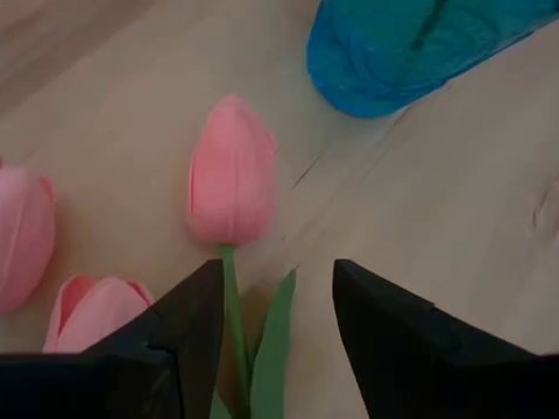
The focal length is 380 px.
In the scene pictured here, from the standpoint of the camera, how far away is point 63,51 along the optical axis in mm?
138

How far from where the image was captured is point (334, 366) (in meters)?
0.143

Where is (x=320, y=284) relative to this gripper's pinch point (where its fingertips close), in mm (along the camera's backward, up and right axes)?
(-38, -9, 15)

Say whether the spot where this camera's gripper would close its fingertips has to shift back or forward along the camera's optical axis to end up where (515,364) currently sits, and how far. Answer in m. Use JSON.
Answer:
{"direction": "back", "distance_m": 0.064}

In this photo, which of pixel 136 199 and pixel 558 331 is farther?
pixel 558 331

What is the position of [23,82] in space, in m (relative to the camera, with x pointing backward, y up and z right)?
(-0.132, 0.047, -0.095)

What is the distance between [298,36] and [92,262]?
0.422 feet

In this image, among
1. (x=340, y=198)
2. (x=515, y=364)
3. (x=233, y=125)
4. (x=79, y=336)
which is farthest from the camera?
(x=340, y=198)

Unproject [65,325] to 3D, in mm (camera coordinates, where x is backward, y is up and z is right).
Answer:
(-98, -32, -58)

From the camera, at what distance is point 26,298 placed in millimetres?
110

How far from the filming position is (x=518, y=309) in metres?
0.170

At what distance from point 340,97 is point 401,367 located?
11.6cm

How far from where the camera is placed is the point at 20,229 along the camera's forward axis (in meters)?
0.105

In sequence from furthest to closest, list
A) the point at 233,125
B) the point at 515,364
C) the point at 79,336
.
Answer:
1. the point at 233,125
2. the point at 79,336
3. the point at 515,364

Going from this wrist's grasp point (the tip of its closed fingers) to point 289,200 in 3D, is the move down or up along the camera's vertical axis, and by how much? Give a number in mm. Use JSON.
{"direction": "up", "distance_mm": 24}

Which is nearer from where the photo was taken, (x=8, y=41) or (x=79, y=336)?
(x=79, y=336)

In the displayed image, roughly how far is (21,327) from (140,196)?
5.8 cm

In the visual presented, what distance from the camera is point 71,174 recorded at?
0.426 ft

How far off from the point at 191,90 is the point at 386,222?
97mm

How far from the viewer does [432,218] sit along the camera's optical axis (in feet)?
0.553

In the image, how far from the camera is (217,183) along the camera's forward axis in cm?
11.8

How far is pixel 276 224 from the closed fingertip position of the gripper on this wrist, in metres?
0.041

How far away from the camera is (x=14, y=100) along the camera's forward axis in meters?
0.129

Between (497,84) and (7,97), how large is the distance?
0.218m

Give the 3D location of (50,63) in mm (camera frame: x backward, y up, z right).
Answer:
(-136, 56, -87)

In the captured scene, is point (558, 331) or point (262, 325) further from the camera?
point (558, 331)

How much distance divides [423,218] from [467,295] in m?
0.037
